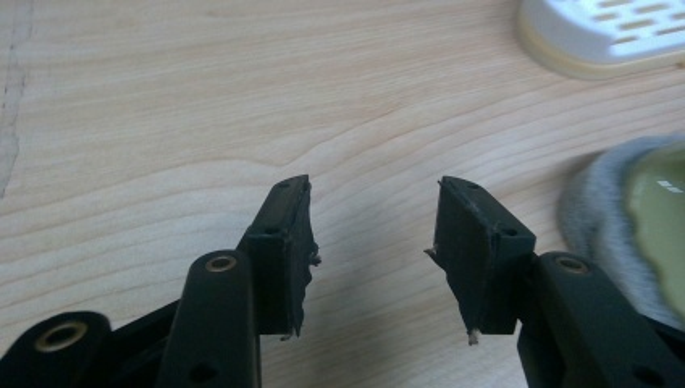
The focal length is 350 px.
Prompt: What is the depth value of the point at column 226, row 39? Use centimeters. Round it.
Response: 19 cm

Prompt: Quick one: depth of the point at column 638, row 210? Use centimeters. Round it.
Response: 12 cm

Prompt: depth from camera for the point at column 370, row 28
Use centimeters. Round it.
Response: 20 cm

Prompt: depth of the point at column 314, row 52
Use centimeters. Round it.
Response: 19 cm

Prompt: For this image, is the point at column 348, row 367 less than 6.4 cm away from the camera?
Response: no

